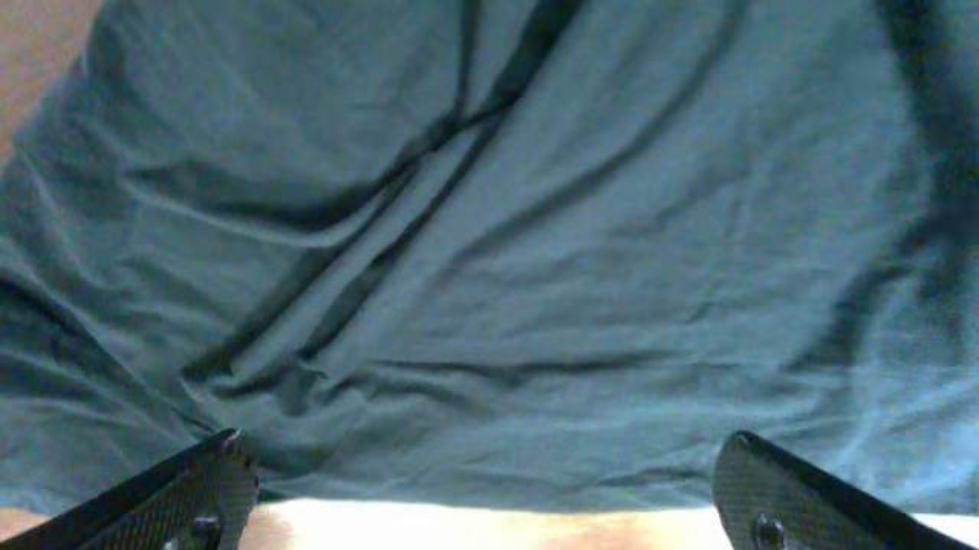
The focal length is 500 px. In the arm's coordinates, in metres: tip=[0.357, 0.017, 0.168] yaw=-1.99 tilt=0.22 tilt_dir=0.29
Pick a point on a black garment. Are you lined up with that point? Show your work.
Black garment: pixel (491, 245)
Going straight down, the gripper lands at: (534, 251)
Offset right in the image ~ -0.023 m
Offset up in the image ~ 0.003 m
Image right, in the arm's axes = (cos(yaw), sin(yaw)) = (cos(-1.99), sin(-1.99)) = (-0.407, -0.913)
Image up, in the arm's axes = (-sin(yaw), cos(yaw)) = (0.913, -0.407)
Move = offset right * image right + offset up * image up = -0.023 * (-0.407, -0.913) + 0.003 * (0.913, -0.407) = (0.012, 0.020) m
Goal = tip + move = (0.357, 0.017) + (0.012, 0.020) = (0.369, 0.037) m
Distance to move = sqrt(0.012**2 + 0.020**2) = 0.023 m
Lined up (within 0.02 m)? 0.023 >= 0.02, so no
